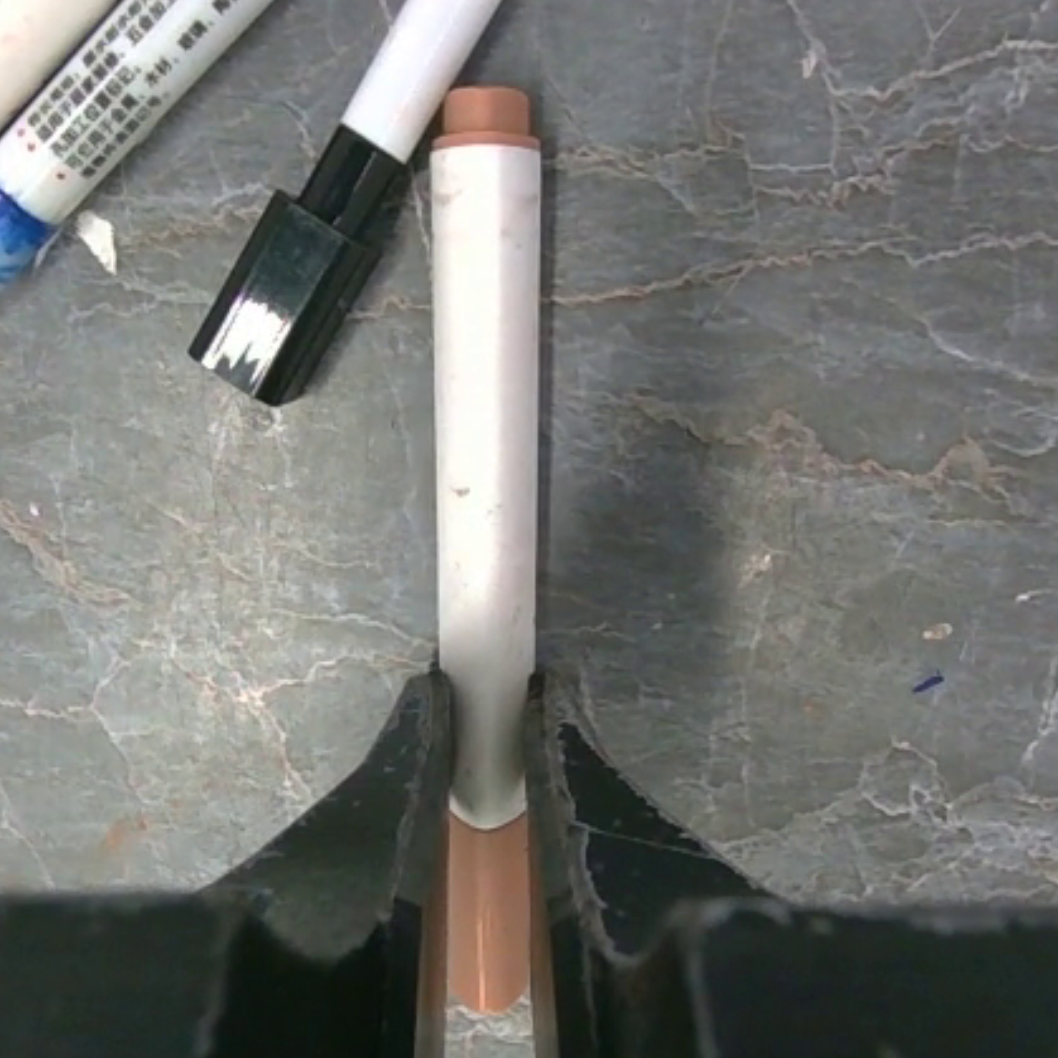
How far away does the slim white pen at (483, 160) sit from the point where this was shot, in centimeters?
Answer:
~12.5cm.
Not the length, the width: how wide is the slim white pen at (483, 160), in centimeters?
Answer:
~1.3cm.
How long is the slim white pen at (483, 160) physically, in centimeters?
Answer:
~12.4cm.
